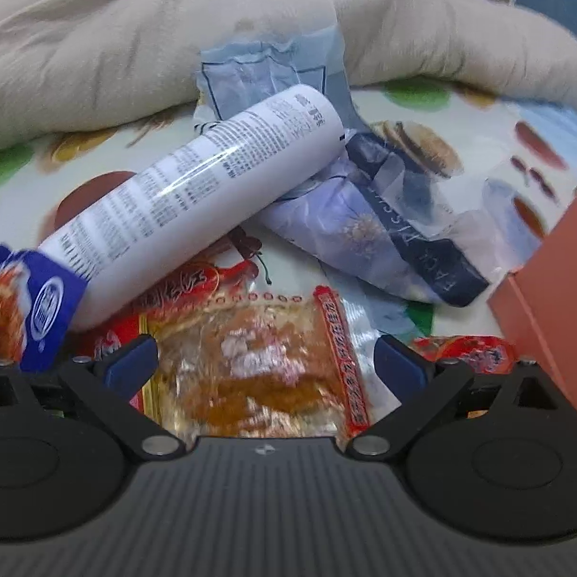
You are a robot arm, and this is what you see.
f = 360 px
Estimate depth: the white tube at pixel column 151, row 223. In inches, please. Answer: 6.8 inches
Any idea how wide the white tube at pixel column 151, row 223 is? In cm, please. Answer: 5.4 centimeters
